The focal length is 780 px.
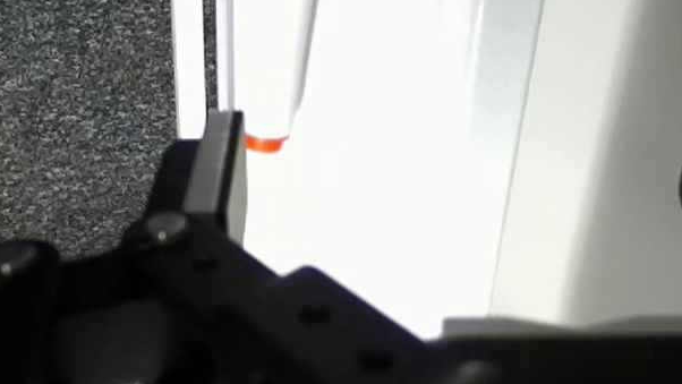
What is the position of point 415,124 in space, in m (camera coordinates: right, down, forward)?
(0.025, -0.023, 0.261)

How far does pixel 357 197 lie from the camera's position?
0.27m

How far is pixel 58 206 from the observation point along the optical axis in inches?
37.11

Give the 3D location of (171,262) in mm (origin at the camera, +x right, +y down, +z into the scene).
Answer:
(-24, 10, 111)

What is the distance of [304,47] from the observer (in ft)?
0.76

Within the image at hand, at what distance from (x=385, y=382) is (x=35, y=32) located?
845 millimetres

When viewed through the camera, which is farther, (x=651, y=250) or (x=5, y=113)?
(x=5, y=113)

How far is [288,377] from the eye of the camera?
3.61 inches

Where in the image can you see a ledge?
[397,197]

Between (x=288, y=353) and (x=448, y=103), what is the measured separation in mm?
178

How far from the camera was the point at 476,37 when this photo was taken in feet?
0.80

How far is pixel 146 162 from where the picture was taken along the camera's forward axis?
3.140ft

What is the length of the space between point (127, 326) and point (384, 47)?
0.514 ft

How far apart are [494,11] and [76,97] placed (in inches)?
29.06

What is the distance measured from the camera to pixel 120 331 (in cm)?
11.3

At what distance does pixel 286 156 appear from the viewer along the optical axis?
0.26 meters

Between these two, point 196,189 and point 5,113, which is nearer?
point 196,189
